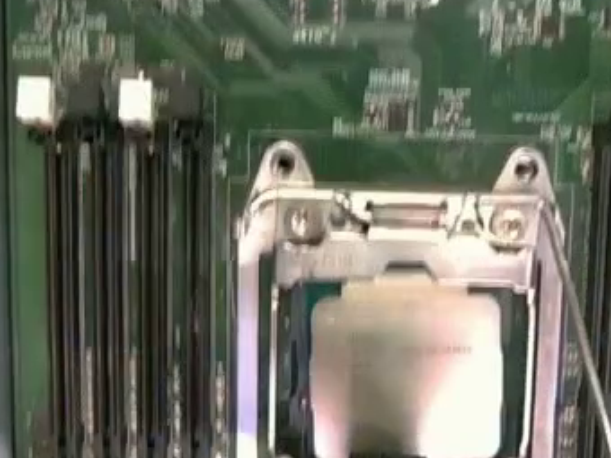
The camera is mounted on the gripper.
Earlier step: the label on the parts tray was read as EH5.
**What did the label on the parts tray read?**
EH5

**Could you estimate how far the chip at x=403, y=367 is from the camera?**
16.2cm

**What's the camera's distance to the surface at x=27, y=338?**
17.0cm

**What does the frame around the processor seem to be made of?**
Metal

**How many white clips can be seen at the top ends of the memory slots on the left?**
Two

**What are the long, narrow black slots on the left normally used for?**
They are used to hold a computer's memory modules.

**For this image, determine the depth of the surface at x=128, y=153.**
16.1cm

